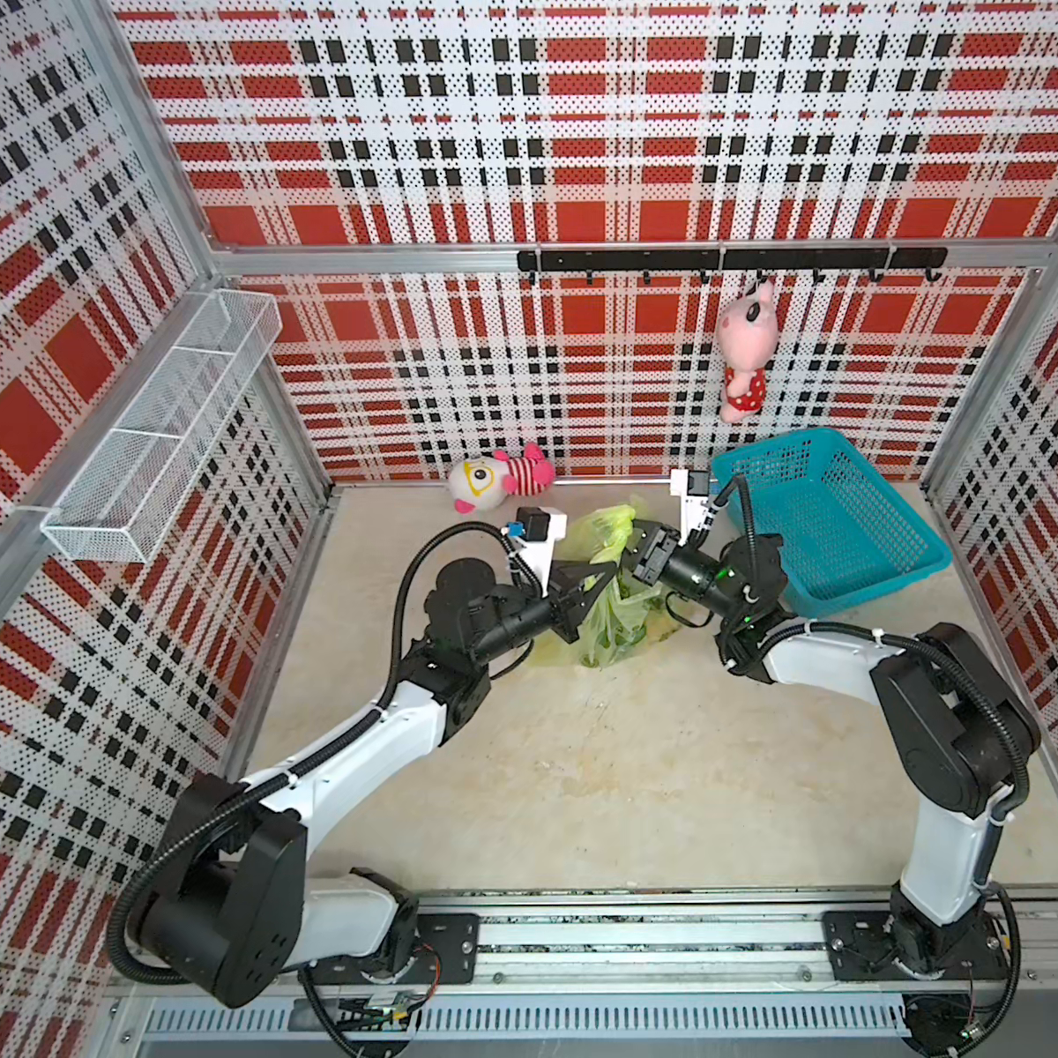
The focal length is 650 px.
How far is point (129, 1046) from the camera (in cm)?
70.1
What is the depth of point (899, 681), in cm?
51.2
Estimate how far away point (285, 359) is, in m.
1.054
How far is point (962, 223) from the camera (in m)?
0.899
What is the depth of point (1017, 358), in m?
1.017
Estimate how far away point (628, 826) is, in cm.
83.8
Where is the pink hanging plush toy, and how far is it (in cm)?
(745, 329), 92.3 cm
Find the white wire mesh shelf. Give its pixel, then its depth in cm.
(118, 509), 69.5 cm
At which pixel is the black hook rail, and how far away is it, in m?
(815, 261), 0.894 m
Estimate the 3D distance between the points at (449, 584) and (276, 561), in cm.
66.4
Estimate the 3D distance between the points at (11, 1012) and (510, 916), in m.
0.482
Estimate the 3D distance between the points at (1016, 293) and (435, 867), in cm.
116.3
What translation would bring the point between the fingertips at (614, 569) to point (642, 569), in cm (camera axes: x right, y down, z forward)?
3.1, 0.0, -1.8
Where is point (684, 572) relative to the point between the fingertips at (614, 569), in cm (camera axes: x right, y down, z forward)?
8.2, 0.4, -0.5
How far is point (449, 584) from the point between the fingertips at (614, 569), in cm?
21.7
